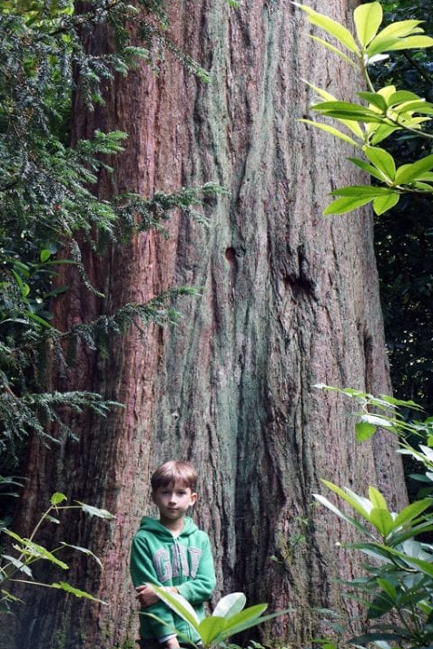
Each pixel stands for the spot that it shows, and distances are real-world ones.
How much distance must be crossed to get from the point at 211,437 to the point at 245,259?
3.07 feet

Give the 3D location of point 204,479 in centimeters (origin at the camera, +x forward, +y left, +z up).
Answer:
(418, 6, -74)

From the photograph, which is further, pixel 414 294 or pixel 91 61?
pixel 414 294

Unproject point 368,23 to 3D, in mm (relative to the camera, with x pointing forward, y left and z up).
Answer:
(1582, -281, 560)

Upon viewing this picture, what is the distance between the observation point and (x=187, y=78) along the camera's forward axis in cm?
462

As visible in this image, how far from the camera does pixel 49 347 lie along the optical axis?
368 centimetres

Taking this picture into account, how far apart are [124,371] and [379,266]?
341 cm

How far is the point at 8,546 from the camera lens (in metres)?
4.63

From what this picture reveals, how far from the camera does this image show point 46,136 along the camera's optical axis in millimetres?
3094

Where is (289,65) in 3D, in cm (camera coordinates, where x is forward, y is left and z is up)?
(483, -41, 146)

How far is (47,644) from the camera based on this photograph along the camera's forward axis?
152 inches

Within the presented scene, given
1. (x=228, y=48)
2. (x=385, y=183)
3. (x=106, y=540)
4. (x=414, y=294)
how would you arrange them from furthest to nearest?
1. (x=414, y=294)
2. (x=228, y=48)
3. (x=106, y=540)
4. (x=385, y=183)

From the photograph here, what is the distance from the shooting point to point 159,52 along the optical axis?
3.40m

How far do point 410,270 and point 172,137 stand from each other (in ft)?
9.59

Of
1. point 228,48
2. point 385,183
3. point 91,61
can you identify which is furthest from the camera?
point 228,48

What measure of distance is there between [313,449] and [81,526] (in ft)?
3.79

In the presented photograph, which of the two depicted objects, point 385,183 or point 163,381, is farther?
point 163,381

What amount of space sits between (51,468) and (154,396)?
1.97 ft

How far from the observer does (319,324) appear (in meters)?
4.50

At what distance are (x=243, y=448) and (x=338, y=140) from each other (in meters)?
1.85

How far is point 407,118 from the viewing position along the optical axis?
1.69 metres

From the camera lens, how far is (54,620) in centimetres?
391

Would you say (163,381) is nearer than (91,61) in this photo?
No
